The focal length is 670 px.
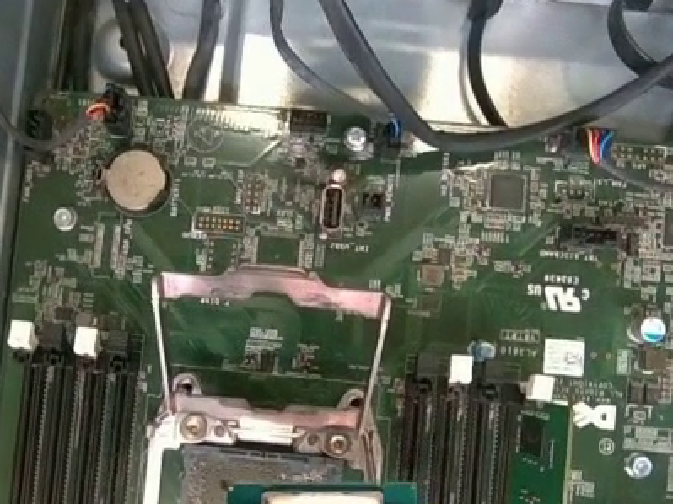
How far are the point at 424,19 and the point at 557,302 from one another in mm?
111

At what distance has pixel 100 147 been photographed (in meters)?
0.22

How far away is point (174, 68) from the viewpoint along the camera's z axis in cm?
24.6

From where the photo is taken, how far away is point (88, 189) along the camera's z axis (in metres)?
0.22

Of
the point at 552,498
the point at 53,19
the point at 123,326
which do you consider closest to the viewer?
the point at 552,498

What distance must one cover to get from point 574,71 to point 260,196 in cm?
12.2

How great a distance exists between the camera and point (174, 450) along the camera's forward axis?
0.21 metres

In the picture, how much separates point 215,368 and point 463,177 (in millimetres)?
104

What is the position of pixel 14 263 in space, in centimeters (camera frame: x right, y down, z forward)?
(-10.8, 0.4, 21.7)

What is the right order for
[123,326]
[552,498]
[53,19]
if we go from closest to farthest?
[552,498], [123,326], [53,19]

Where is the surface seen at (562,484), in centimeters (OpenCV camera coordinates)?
(6.2, 6.4, 18.3)

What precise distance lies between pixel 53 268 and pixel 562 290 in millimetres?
169

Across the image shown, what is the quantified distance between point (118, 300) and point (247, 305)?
0.04 meters

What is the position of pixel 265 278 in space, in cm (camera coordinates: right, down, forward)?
(-2.4, 0.9, 22.0)

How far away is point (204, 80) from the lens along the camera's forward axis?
24.5cm

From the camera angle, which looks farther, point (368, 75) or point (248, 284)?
point (248, 284)

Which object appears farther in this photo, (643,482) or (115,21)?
(115,21)

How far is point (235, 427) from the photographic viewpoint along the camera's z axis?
20.7cm

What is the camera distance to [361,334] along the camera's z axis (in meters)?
0.22

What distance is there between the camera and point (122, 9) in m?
0.24

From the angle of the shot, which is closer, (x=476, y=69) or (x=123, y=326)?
(x=123, y=326)

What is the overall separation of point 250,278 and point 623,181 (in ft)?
0.42

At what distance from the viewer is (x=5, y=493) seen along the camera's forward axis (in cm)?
20.4
